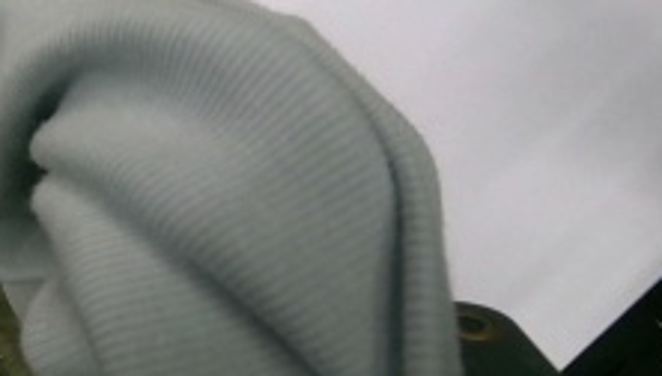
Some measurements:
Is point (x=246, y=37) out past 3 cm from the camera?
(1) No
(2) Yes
2

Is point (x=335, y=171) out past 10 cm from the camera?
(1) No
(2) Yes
1

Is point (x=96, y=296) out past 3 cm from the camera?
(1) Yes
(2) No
1

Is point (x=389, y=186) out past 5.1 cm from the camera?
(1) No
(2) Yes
2

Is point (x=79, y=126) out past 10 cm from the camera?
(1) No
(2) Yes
1

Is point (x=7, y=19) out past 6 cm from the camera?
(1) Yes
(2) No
1

